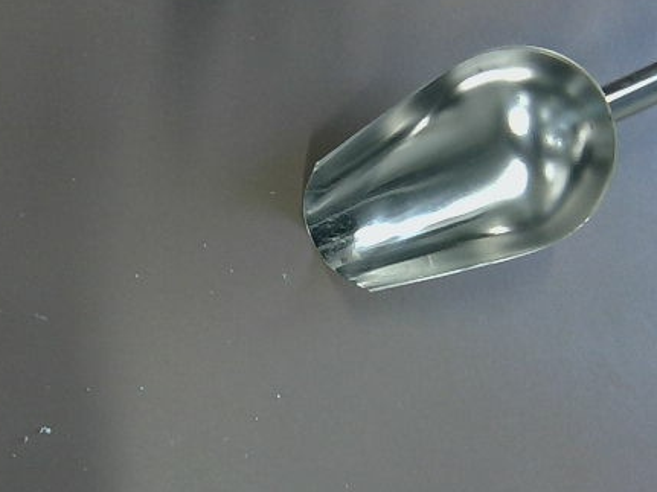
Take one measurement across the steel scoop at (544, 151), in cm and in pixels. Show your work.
True size ≈ 9.3 cm
Opposite edges: (496, 49), (580, 225)
Size in pixels = sqrt((580 - 496)^2 + (225 - 49)^2) = 195 px
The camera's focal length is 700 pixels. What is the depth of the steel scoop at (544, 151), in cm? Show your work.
Distance from the camera = focal length * true size / size in pixels = 700 * 9.3 / 195 = 33.4 cm
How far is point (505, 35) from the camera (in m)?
0.37
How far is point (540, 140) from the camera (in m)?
0.33
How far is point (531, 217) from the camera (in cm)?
34.1
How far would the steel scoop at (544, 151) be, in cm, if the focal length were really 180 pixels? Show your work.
Distance from the camera = focal length * true size / size in pixels = 180 * 9.3 / 195 = 8.6 cm
